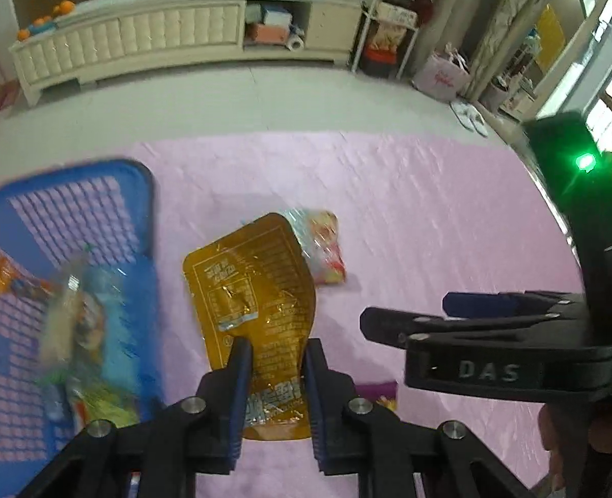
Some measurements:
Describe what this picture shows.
A black gripper is at a golden-brown plastic packet above a pink surface, with a basket of packaged items to the left and a second black robotic gripper to the right.
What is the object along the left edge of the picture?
It is a blue plastic basket with packaged items inside.
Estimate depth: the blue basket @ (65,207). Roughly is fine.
21 cm
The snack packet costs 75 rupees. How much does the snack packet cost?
75 rupees
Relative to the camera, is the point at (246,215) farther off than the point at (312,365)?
Yes
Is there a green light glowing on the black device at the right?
Yes, a green light is glowing near the top of it.
